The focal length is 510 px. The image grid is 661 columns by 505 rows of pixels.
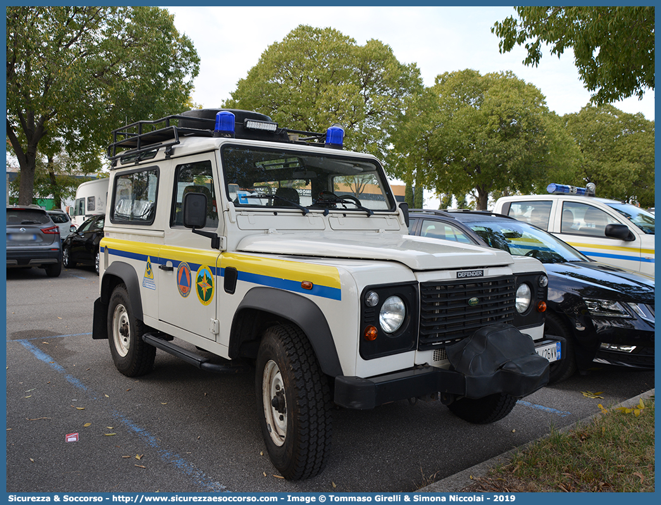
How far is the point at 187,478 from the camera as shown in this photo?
3.19 meters

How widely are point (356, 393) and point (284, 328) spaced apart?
0.74 m

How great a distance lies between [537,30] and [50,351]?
8.19 m

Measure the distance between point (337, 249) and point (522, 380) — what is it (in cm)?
136

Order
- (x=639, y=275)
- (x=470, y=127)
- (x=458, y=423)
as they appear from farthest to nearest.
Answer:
(x=470, y=127)
(x=639, y=275)
(x=458, y=423)

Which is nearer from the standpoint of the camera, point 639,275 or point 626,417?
point 626,417

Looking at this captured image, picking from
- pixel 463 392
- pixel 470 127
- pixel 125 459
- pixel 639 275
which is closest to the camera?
pixel 463 392

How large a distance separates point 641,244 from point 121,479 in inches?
292

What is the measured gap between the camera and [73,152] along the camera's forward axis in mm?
21297

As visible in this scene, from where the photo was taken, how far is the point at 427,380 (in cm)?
287

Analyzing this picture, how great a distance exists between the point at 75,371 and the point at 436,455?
3.81 m

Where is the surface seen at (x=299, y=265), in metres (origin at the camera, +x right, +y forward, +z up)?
(-0.19, 3.08, -0.08)

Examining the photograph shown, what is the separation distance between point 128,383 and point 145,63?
564 inches

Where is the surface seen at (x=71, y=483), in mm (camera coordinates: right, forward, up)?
(-1587, 3117, -1416)

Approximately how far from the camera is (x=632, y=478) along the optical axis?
300 centimetres

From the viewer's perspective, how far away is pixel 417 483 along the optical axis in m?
3.15

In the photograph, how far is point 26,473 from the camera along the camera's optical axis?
3232 millimetres

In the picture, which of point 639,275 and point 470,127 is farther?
point 470,127

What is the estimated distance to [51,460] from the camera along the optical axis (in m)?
3.40

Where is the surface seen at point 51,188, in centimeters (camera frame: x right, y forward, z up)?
(-1622, 2962, 374)

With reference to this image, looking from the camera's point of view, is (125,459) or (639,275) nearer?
(125,459)

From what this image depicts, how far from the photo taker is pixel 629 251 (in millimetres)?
7566

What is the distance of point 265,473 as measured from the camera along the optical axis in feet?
10.7
